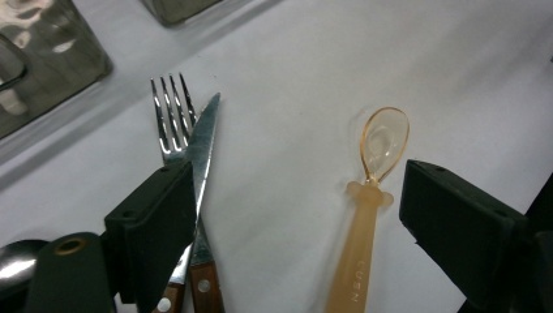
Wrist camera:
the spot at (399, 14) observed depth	8.8 inches
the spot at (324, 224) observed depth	6.4 inches
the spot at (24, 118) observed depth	6.0 inches
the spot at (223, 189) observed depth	6.4 inches
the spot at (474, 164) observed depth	7.3 inches
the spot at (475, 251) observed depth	2.7 inches
